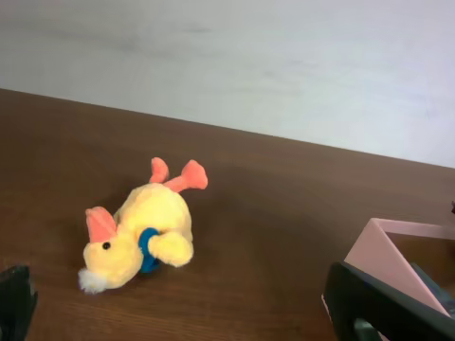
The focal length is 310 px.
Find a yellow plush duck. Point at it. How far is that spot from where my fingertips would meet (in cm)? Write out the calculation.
Where the fingertips would meet: pixel (180, 280), depth ≈ 9.5 cm
Yellow plush duck: pixel (145, 236), depth ≈ 26.7 cm
Ahead = object depth - fingertip depth = 26.7 - 9.5 = 17.2 cm
Right of the fingertips ≈ -3.2 cm
Down from the fingertips ≈ 2.3 cm
Total distance = √(ahead² + right² + down²) = √(17.2² + (-3.2)² + 2.3²) = 17.6 cm
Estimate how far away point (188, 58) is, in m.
0.566
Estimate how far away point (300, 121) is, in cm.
60.2
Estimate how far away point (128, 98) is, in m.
0.616
